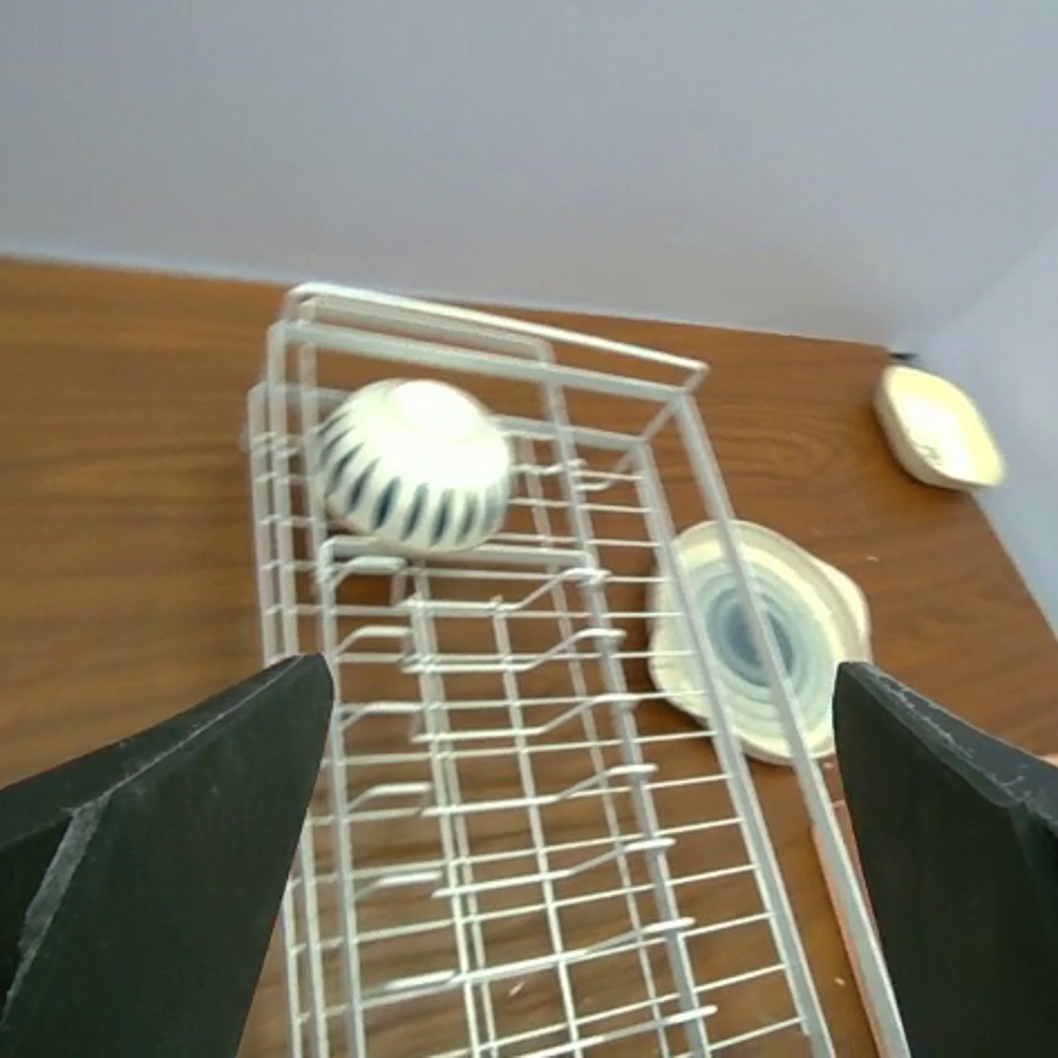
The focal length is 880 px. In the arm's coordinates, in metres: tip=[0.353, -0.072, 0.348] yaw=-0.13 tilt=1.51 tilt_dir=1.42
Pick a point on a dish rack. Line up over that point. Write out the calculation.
Dish rack: pixel (537, 873)
Spot straight below the gripper: (258, 997)
Gap right in the image ≈ 0.129 m
Gap up in the image ≈ 0.071 m
Image right, in the arm's axes = (cos(yaw), sin(yaw)) = (cos(-0.13), sin(-0.13)) = (0.992, -0.130)
Image up, in the arm's axes = (-sin(yaw), cos(yaw)) = (0.130, 0.992)
Move = gap right * image right + gap up * image up = 0.129 * (0.992, -0.130) + 0.071 * (0.130, 0.992) = (0.137, 0.054) m
Goal = tip + move = (0.353, -0.072) + (0.137, 0.054) = (0.490, -0.018) m
Length of the move = sqrt(0.137^2 + 0.054^2) = 0.147 m
Lined up already (within 0.02 m)? 0.147 >= 0.02, so no
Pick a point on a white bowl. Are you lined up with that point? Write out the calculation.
White bowl: pixel (410, 455)
Spot straight below the gripper: (258, 997)
Gap right in the image ≈ 0.000 m
Gap up in the image ≈ 0.230 m
Image right, in the arm's axes = (cos(yaw), sin(yaw)) = (cos(-0.13), sin(-0.13)) = (0.992, -0.130)
Image up, in the arm's axes = (-sin(yaw), cos(yaw)) = (0.130, 0.992)
Move = gap right * image right + gap up * image up = 0.000 * (0.992, -0.130) + 0.230 * (0.130, 0.992) = (0.030, 0.228) m
Goal = tip + move = (0.353, -0.072) + (0.030, 0.228) = (0.383, 0.156) m
Length of the move = sqrt(0.030^2 + 0.228^2) = 0.230 m
Lined up (within 0.02 m)? 0.230 >= 0.02, so no
